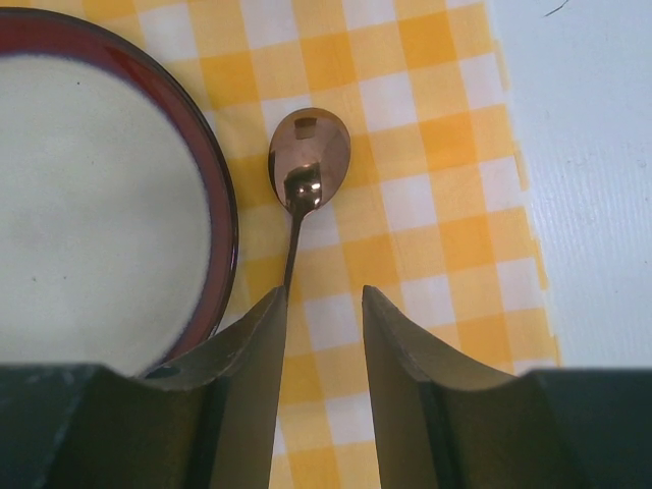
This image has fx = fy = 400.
Prompt: lateral delta fingertips to the cloth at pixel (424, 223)
[centimeters] Spell it out.
Response: Five centimetres right

Prompt: Moving forward 10 centimetres along where it's aimed, does the hand stay short of the copper spoon?
Response: No

Prompt: Where's the red-rimmed plate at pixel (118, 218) relative to the claw, left or right?
Response: Left

Prompt: Tell me the along-axis distance from the gripper's tips to the cloth. [centimeters] Spell it out.
Response: Six centimetres

Prompt: What depth would a depth sensor at the camera report for the red-rimmed plate (centimeters)? Spell it out.
Response: Nineteen centimetres

